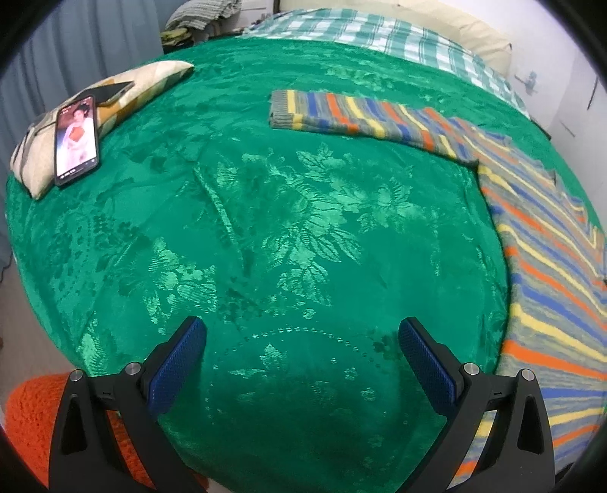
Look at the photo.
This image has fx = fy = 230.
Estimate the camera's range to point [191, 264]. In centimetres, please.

11.2 cm

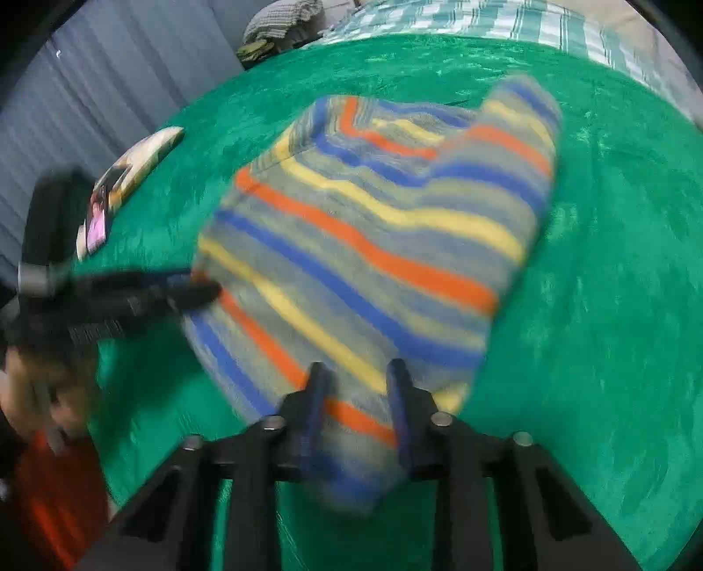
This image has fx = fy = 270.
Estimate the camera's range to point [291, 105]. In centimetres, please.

29.0 cm

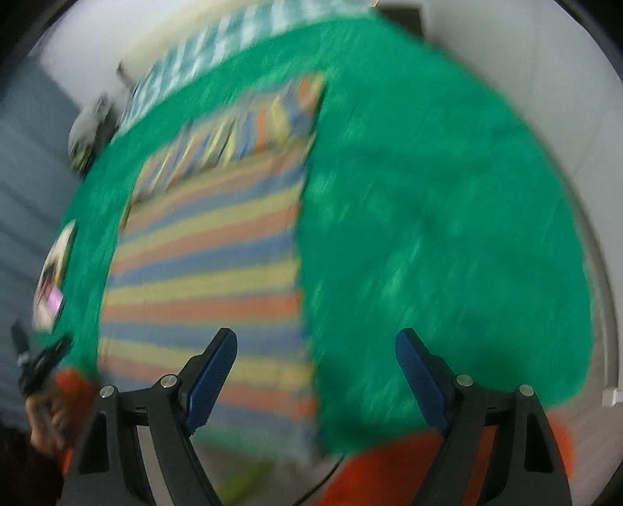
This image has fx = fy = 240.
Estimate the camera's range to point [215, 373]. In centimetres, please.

8.4 cm

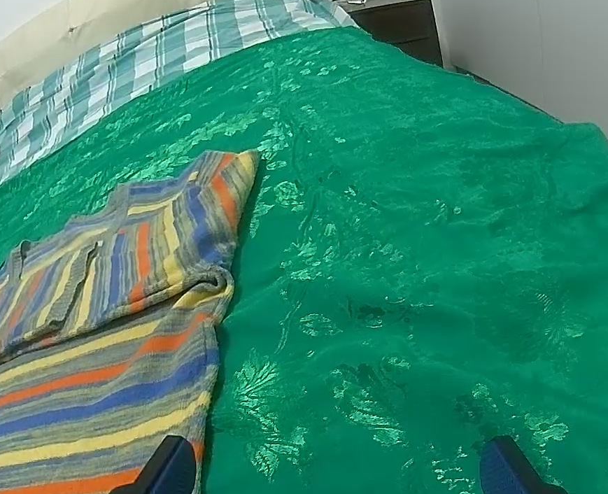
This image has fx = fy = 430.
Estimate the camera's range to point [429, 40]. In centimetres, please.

141.5 cm

